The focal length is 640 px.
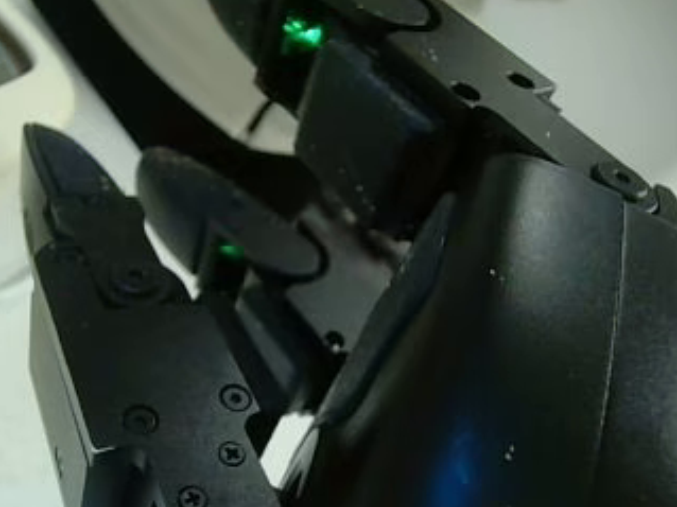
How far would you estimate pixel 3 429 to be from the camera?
290 mm

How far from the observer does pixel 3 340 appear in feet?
1.070

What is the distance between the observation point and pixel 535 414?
2.15 inches

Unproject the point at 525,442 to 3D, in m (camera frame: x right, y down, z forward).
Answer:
(0.015, 0.016, 0.053)

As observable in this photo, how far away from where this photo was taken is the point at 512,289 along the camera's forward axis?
6.1 centimetres

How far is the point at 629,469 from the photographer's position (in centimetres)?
5.4

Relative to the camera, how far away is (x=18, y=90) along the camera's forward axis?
193mm

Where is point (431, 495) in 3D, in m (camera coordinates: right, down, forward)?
(0.007, 0.019, 0.050)

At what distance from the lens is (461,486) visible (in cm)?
5.1

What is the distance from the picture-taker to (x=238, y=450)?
2.76 inches

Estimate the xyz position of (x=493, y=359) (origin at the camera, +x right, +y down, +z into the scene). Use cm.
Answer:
(1.3, 0.9, 5.6)

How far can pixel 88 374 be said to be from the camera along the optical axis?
7.1 centimetres
